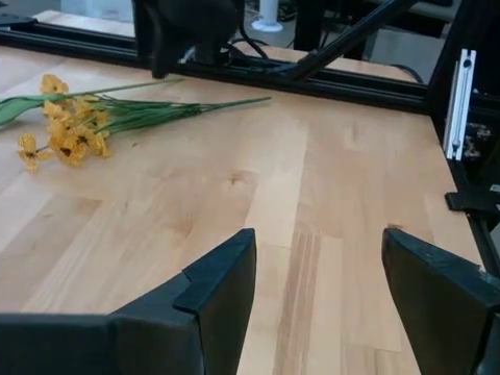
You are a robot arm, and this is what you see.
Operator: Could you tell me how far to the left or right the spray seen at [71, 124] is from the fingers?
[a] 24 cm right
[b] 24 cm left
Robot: [b] 24 cm left
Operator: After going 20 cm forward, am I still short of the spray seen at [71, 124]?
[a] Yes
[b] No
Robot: [a] Yes
